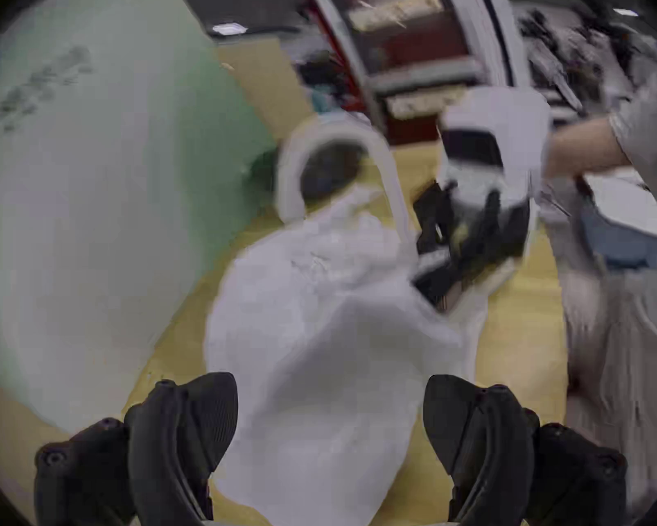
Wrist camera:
(1) The surface at (470,243) vs the surface at (416,407): is the first one farther from the camera? Return JSON.
Solution: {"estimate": false}
(2) The surface at (404,355) vs the surface at (201,420): is the first one farther from the camera? Return JSON.
Solution: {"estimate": true}
(3) The surface at (215,130) vs the surface at (523,364): is the first one farther from the camera? Return JSON.
Solution: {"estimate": true}
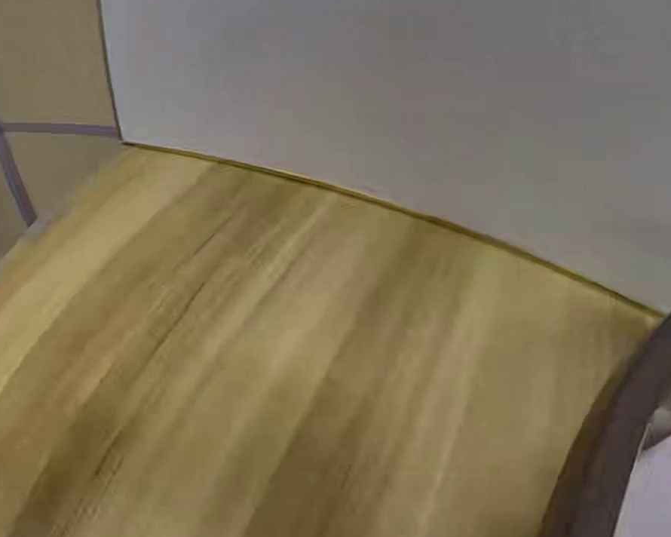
(4) The surface at (123,234) vs the surface at (564,216): is the first one farther from the camera? Return JSON.
Solution: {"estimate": true}
(5) The surface at (246,483) vs the surface at (34,262): is the first one farther from the camera? Return JSON.
Solution: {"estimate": false}
(6) The surface at (268,389) vs the surface at (74,216): is the first one farther from the camera? Return JSON.
Solution: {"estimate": false}
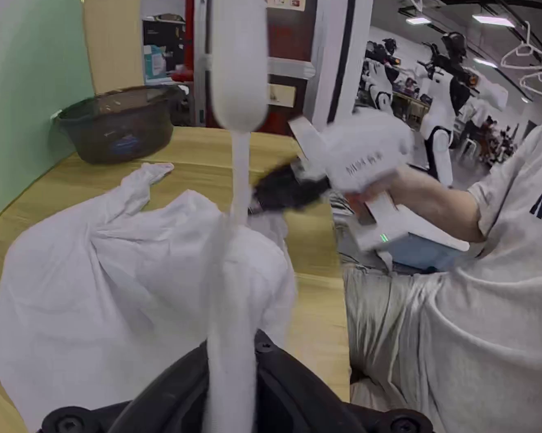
(7) The surface at (199,129) vs the surface at (305,170): is the first one farther from the camera? Return JSON.
Solution: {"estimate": true}
(8) The surface at (86,248) vs the surface at (371,290): is the first one farther from the camera? Return JSON.
Solution: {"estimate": false}
(9) The surface at (60,280) vs the surface at (130,105): is the first one farther from the camera? Return JSON.
Solution: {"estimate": false}
